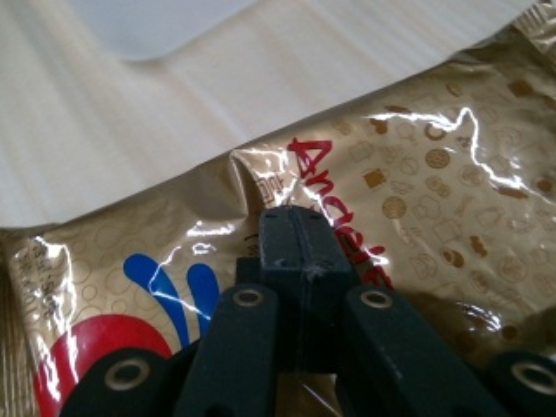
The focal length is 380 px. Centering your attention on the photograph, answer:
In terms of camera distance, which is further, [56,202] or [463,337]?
[56,202]

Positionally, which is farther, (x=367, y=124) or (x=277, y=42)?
(x=277, y=42)

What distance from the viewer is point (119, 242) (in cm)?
9.8

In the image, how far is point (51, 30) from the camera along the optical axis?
174 mm

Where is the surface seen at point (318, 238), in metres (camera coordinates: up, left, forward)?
(-0.007, -0.009, 0.087)

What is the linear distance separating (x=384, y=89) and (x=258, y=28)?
6.5cm

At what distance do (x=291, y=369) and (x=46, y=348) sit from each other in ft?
0.196

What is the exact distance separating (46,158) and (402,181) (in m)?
0.134

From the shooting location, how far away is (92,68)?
16.3 centimetres

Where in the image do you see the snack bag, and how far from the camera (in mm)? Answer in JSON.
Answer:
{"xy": [449, 174], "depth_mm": 103}

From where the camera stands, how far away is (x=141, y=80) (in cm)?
15.8

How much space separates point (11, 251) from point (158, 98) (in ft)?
0.270

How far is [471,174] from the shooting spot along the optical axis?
0.336 ft

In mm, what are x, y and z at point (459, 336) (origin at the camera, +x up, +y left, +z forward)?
(-29, -42, 89)

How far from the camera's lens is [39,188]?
0.141 metres

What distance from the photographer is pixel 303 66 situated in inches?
6.10

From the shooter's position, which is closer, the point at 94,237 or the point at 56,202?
the point at 94,237

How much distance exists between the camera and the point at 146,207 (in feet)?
0.351
